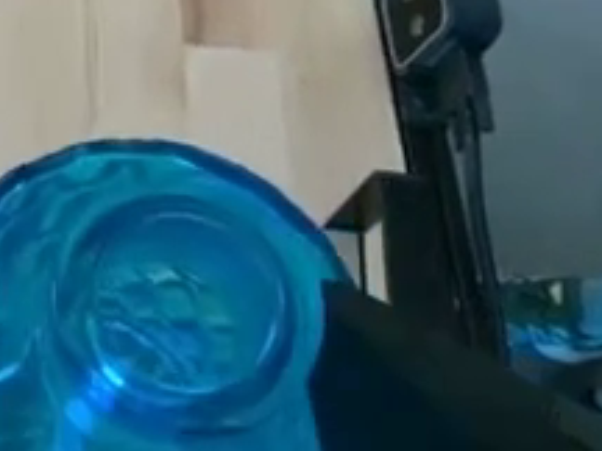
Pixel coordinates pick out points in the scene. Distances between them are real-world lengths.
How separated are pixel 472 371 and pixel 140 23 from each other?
34.5 cm

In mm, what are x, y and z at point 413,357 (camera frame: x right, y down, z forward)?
(10, 12, 89)

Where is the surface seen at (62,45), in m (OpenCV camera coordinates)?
(-0.106, -0.080, 0.389)

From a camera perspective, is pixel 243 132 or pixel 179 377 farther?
pixel 243 132

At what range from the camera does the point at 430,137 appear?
429 millimetres

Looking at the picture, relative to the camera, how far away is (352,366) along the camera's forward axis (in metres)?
0.096

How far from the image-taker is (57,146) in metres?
0.371

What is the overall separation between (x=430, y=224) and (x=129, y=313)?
0.339ft

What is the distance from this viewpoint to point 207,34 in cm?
41.4

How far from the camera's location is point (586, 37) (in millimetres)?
1645

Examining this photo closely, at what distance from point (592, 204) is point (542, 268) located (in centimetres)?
15.0

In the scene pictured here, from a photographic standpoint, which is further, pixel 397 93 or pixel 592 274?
pixel 592 274

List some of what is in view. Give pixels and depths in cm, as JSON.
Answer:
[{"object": "teal vase", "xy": [137, 363], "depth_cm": 10.8}]

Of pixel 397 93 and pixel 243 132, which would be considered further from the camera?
pixel 397 93

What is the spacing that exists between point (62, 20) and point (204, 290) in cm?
31.2

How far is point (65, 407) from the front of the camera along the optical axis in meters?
0.105

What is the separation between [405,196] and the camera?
0.662 feet

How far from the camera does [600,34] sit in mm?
1654
